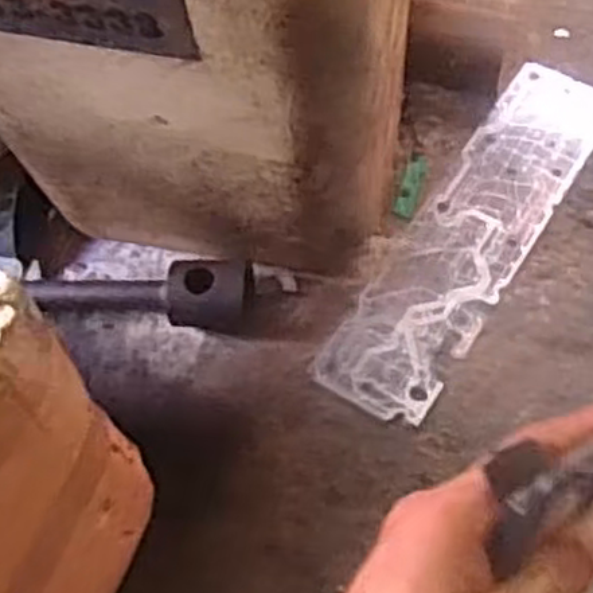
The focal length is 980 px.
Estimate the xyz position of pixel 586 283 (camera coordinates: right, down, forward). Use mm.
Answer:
(275, -12, 897)

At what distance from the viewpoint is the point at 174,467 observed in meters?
0.86

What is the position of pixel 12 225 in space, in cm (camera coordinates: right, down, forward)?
(-25.1, -6.7, 93.0)

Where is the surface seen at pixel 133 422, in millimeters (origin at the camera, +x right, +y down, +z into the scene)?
(-135, 106, 881)

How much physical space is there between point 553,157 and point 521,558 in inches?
27.34

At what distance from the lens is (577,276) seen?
35.44 inches

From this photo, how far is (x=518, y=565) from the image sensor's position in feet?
1.05

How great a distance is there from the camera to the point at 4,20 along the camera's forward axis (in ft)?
2.11

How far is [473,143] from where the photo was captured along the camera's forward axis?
37.90 inches

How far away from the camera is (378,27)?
63.7 centimetres

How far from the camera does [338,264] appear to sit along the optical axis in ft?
2.88

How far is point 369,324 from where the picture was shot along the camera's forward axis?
89.1cm

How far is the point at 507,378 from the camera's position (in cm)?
86.0

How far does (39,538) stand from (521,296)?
1.581ft
